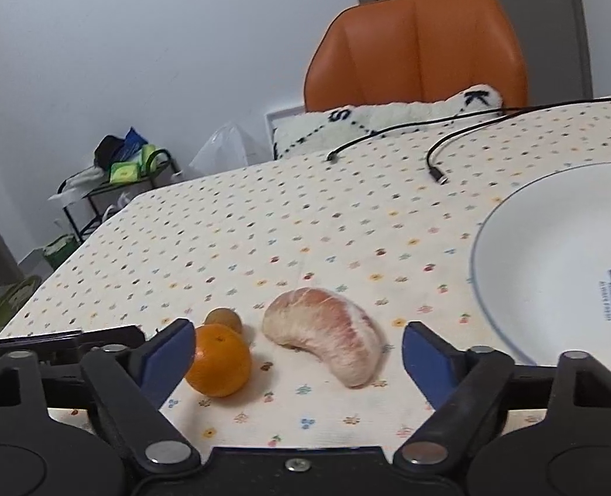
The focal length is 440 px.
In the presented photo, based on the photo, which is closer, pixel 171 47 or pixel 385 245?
pixel 385 245

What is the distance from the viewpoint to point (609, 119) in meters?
0.388

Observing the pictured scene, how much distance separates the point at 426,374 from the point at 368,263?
202 millimetres

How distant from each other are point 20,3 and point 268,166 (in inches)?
82.57

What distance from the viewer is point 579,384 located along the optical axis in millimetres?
77

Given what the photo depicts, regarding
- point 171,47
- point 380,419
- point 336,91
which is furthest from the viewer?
point 171,47

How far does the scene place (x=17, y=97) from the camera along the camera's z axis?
193.8cm

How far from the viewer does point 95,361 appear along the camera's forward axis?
3.30 inches

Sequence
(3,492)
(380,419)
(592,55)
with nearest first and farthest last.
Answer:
(3,492), (380,419), (592,55)

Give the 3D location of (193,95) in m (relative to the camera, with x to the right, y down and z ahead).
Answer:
(-0.492, -0.666, 1.795)

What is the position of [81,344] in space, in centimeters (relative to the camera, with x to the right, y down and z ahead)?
(-10.2, 4.6, 17.9)

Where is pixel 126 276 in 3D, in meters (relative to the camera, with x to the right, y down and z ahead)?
(-0.178, 0.030, 0.411)

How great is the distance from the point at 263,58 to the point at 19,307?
1.900 m

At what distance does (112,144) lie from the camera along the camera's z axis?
1840 mm

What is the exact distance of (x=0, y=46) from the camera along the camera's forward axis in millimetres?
1769

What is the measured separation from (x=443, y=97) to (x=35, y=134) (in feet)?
7.208

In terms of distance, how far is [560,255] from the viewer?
0.241 metres

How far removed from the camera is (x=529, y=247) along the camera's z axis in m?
0.244

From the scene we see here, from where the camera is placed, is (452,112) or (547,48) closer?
(452,112)

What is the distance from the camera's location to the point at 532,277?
0.766 feet

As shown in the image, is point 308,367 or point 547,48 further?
point 547,48

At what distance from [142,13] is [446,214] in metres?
1.811

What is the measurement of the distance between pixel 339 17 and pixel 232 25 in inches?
35.49
